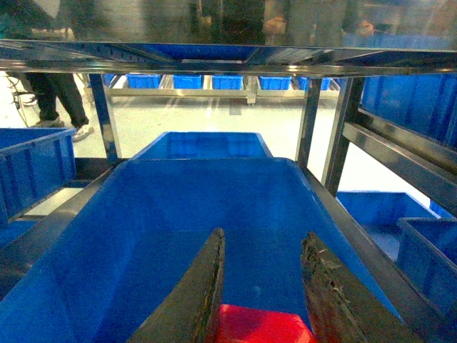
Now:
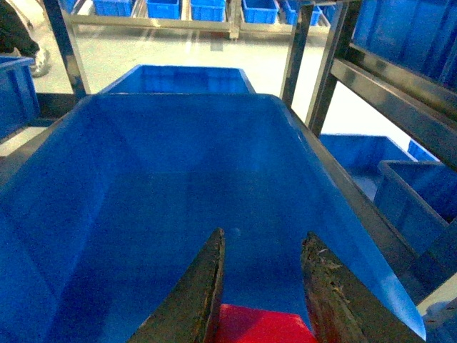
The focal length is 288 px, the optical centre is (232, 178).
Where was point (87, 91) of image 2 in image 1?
[119, 155]
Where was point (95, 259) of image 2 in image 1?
[120, 316]
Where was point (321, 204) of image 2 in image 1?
hidden
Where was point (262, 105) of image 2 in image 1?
[278, 168]
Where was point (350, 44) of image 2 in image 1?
[358, 110]
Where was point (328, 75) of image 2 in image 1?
[340, 137]
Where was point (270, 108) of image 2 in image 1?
[286, 171]
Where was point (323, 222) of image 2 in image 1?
hidden
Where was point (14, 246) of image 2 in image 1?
[56, 300]
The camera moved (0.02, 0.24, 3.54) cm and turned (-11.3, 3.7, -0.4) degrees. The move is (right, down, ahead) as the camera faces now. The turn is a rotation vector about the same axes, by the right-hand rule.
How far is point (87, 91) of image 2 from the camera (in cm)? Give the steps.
In image 1: (119, 155)
Lens distortion: small
Without the rotation = (119, 155) rotated by (11.3, -3.7, 0.4) degrees = (93, 94)
Shift in x = 93 − 87 = 6 px, too small to triangulate
Estimated depth ≈ 91.2 cm
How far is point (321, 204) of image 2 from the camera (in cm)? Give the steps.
In image 1: hidden, so can't triangulate
Estimated depth ≈ 29.8 cm
